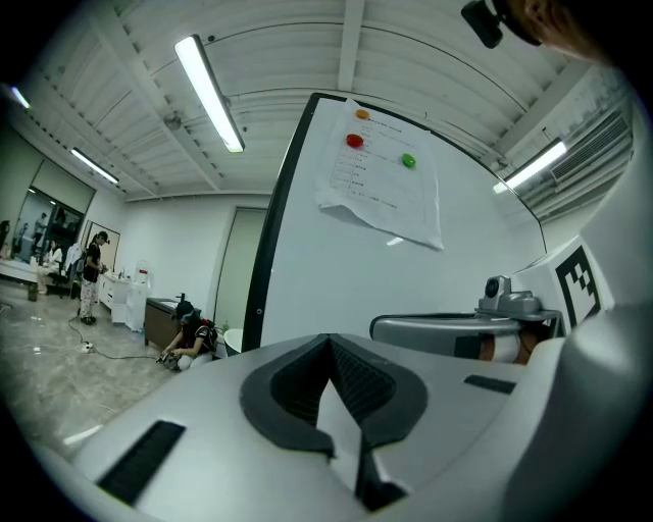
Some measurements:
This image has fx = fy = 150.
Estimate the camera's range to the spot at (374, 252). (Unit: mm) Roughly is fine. 192
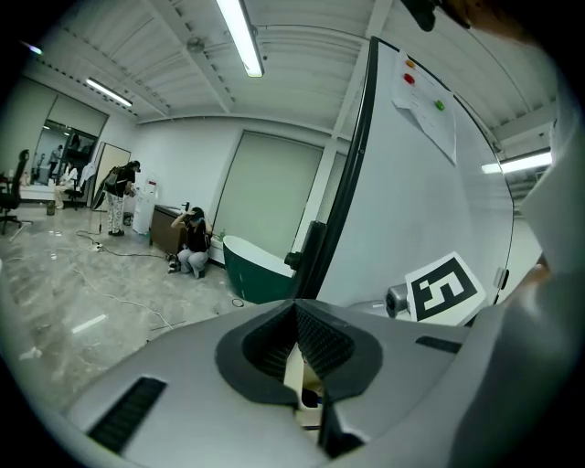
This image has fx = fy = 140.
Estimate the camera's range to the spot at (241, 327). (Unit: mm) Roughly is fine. 68
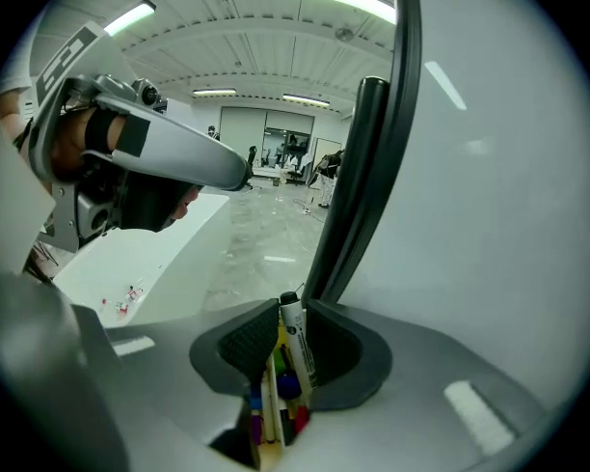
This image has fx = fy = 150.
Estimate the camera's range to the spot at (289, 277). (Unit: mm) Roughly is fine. 1462
